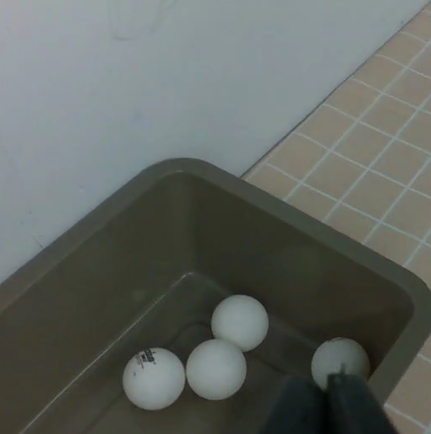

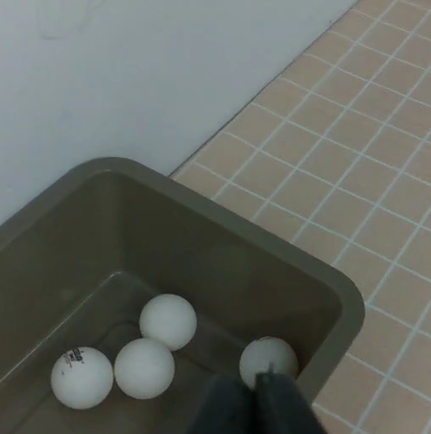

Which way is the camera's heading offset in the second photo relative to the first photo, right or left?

Right

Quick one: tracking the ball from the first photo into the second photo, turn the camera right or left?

Left

